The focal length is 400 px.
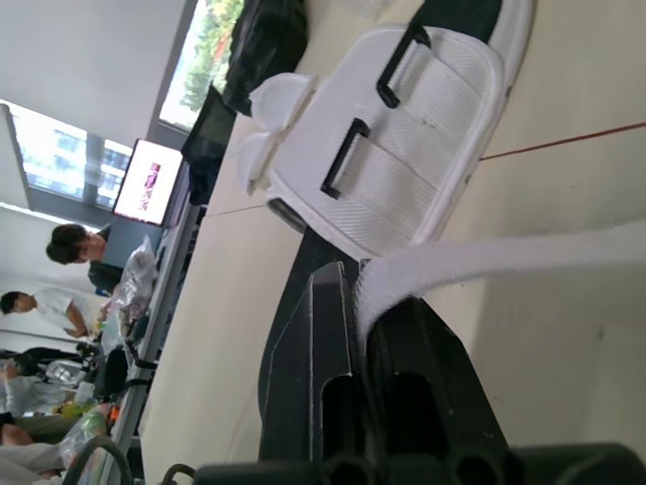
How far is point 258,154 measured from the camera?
0.867ft

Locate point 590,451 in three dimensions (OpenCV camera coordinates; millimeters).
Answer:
(37, 29, 54)

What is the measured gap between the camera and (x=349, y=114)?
183 millimetres

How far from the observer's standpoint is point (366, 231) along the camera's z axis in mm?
172

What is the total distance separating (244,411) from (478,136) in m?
0.253

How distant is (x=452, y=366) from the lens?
0.064 metres

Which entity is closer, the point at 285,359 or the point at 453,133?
the point at 285,359

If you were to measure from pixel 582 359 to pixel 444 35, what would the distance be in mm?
140

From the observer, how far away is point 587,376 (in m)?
0.110

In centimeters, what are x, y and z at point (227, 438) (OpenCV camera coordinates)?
(-7.8, 15.5, 31.4)

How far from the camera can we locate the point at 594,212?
124 millimetres

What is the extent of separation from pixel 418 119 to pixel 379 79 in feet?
0.078

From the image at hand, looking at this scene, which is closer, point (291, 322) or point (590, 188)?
point (291, 322)

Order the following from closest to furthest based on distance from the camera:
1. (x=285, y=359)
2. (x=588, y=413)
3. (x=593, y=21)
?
1. (x=285, y=359)
2. (x=588, y=413)
3. (x=593, y=21)

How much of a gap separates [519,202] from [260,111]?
0.214 metres

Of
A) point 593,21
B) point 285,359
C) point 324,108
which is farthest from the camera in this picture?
point 324,108

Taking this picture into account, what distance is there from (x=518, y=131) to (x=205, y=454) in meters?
0.345

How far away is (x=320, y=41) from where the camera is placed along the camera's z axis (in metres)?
0.426

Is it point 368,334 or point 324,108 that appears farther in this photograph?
point 324,108

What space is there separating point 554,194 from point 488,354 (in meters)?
0.061

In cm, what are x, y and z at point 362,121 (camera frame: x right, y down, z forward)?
(1.6, -5.2, 16.7)

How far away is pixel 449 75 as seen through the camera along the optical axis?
16.9cm

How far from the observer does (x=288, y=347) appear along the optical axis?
0.068 m
